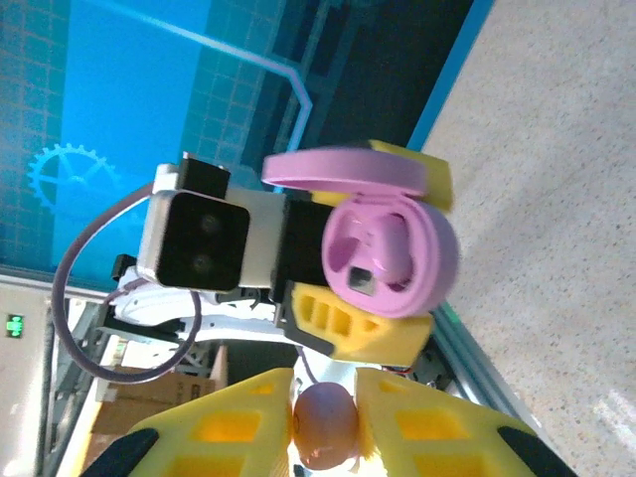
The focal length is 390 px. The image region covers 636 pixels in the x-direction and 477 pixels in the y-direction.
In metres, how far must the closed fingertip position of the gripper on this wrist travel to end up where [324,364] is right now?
0.807

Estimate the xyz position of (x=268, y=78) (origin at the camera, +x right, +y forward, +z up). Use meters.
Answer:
(-0.089, 0.677, 0.288)

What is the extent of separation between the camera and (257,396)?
7.5 cm

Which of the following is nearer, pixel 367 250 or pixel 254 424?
pixel 254 424

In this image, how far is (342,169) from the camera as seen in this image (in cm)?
10.0

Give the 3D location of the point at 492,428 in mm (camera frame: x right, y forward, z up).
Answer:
(28, 62, -30)

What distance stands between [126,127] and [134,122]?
1.7 cm

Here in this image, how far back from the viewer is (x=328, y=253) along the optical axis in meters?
0.157

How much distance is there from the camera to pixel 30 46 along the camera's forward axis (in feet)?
1.950

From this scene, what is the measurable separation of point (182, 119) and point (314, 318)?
62.9 centimetres

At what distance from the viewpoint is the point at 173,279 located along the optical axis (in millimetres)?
163

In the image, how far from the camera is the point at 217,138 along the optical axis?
0.713 metres

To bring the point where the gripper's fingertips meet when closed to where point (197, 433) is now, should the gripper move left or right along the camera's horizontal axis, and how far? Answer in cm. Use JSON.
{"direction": "left", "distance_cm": 2.2}

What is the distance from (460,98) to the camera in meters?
0.624

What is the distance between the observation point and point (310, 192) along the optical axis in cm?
19.6

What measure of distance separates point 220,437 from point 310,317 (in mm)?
98

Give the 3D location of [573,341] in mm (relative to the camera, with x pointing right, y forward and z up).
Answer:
(238, 360, -92)

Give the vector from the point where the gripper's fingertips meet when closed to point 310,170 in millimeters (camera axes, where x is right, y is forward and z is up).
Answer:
(-4, 12, 54)

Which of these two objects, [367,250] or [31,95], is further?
[31,95]

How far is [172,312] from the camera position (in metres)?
0.439

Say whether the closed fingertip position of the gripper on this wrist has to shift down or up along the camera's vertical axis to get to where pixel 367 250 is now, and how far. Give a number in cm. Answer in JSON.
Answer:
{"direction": "up", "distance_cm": 3.2}

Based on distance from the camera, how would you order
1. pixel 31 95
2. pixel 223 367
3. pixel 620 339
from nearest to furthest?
1. pixel 620 339
2. pixel 31 95
3. pixel 223 367

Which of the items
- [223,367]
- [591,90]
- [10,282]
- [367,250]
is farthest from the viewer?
[223,367]

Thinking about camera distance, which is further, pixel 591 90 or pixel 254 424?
pixel 591 90

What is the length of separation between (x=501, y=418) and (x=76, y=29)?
2.485 feet

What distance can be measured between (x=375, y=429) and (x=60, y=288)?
22.8cm

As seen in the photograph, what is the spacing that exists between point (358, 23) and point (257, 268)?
604mm
